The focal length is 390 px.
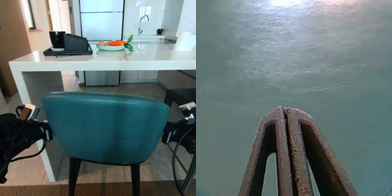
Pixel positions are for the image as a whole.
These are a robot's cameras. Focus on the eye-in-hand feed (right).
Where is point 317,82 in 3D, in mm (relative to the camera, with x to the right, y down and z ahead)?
(13, -8, 231)

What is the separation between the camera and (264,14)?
1.001 feet

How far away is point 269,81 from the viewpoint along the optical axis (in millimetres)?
234

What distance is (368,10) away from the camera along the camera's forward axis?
29.8 cm

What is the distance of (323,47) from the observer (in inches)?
10.23

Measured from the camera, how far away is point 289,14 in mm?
302

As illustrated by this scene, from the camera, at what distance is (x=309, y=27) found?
0.923 feet

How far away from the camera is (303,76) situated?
236 mm

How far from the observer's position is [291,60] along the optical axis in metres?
0.250

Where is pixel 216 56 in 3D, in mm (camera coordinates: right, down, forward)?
(-52, -28, 261)
